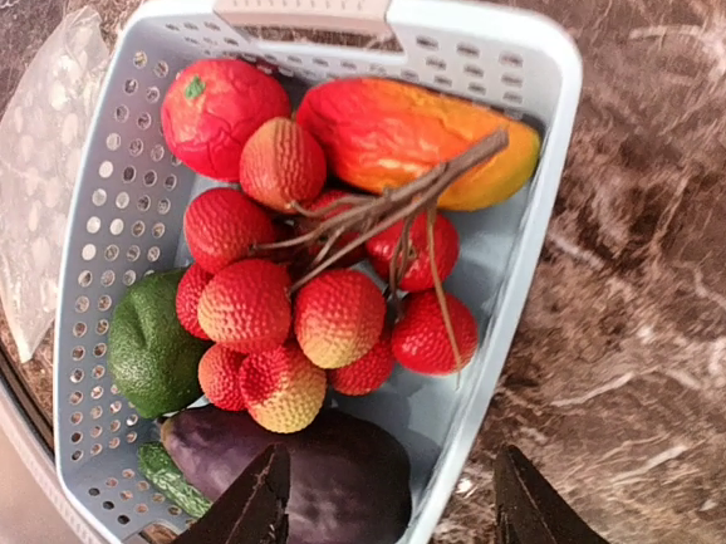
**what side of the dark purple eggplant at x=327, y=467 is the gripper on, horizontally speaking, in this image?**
Right.

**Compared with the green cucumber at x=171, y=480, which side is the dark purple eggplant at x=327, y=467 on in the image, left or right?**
Right.

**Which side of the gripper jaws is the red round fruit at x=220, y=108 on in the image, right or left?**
Left.

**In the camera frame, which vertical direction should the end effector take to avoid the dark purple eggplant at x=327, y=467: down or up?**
Up.

